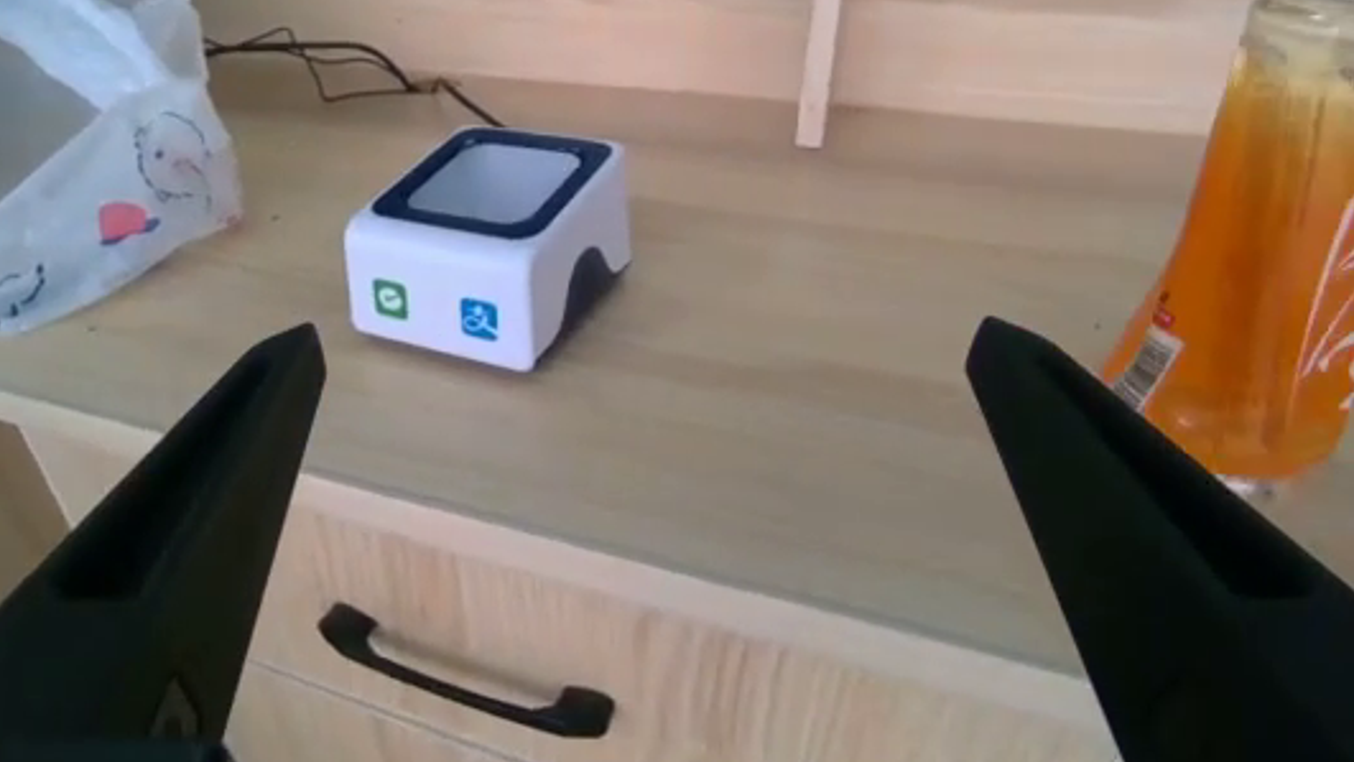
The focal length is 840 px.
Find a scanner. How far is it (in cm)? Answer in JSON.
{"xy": [488, 248], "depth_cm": 33.7}
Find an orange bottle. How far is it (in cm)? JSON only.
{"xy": [1309, 228], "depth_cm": 22.7}
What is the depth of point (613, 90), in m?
0.695
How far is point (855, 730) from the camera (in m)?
0.271
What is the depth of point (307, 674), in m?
0.410
